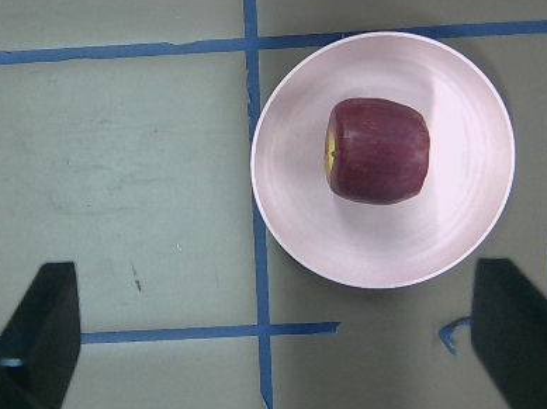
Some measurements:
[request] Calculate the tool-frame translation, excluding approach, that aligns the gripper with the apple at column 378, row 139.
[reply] 83mm right / 34mm down.
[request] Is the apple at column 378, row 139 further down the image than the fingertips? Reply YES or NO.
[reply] NO.
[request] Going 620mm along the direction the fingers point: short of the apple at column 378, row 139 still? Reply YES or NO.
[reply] NO.
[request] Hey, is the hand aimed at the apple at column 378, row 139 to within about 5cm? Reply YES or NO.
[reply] NO.
